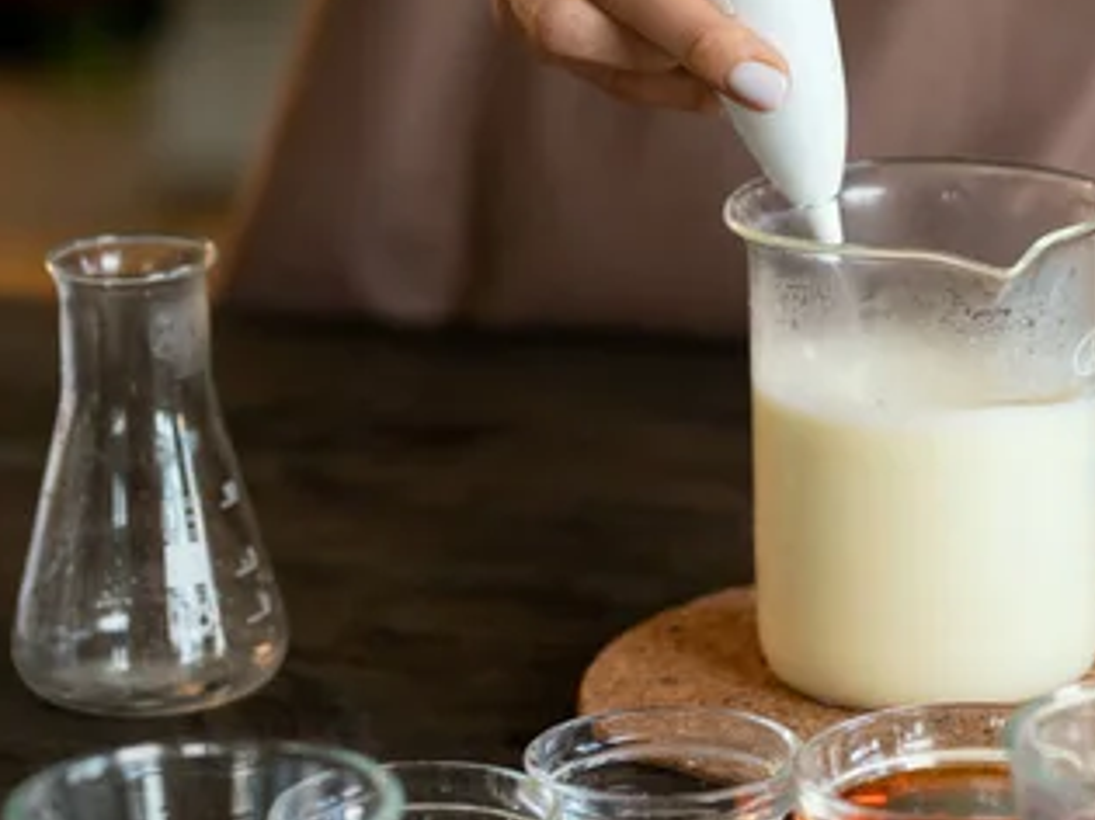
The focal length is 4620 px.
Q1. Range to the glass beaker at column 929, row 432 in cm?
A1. 112.2 cm

